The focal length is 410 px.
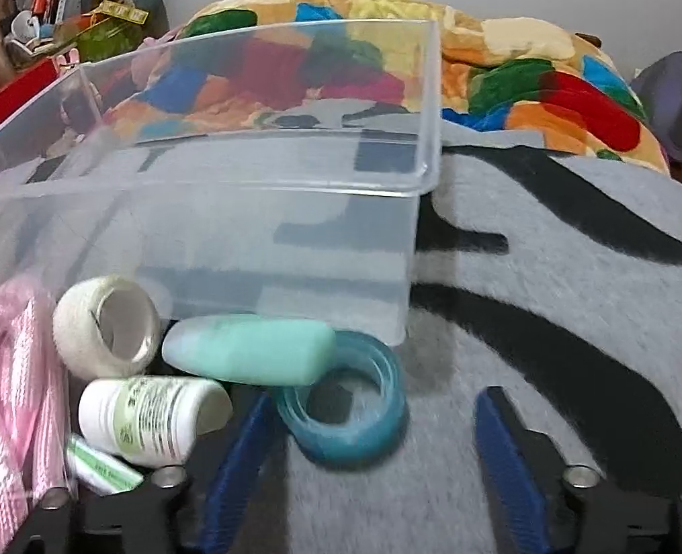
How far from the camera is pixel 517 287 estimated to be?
6.08 inches

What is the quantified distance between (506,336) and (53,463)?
0.534 feet

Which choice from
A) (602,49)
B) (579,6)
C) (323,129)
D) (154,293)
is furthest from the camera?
(602,49)

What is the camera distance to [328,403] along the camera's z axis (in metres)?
0.131

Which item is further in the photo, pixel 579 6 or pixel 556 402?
pixel 579 6

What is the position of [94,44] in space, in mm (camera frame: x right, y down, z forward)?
(-973, -907, 1220)

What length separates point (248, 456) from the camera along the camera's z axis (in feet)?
0.298

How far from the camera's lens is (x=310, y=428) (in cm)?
11.2

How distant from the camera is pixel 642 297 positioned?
0.139 m

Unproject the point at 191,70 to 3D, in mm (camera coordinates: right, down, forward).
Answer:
(-96, -131, 229)

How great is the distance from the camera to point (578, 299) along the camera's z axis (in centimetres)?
14.6

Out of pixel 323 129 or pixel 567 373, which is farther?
pixel 323 129

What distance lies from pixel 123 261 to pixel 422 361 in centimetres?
11.1

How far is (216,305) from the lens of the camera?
0.145 metres

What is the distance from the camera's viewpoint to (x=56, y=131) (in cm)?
22.6

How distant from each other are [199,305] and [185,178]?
6.0 cm

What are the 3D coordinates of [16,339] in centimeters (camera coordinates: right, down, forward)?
(-12.2, 2.2, 11.9)

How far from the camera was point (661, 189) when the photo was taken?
0.190 m

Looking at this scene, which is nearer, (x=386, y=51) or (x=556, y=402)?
(x=556, y=402)

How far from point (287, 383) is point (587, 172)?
0.665ft

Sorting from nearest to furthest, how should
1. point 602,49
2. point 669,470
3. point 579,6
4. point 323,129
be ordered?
point 669,470 → point 323,129 → point 579,6 → point 602,49

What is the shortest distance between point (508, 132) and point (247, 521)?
1.507 ft

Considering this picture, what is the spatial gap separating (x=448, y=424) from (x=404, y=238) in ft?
0.201
